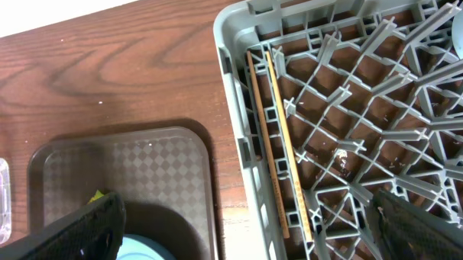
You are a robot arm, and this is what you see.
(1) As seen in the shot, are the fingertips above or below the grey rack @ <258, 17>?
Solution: below
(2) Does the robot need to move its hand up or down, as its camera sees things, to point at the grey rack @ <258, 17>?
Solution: up
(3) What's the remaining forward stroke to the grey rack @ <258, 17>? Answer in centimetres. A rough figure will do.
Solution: 22 centimeters
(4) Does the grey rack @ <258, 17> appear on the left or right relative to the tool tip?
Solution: right
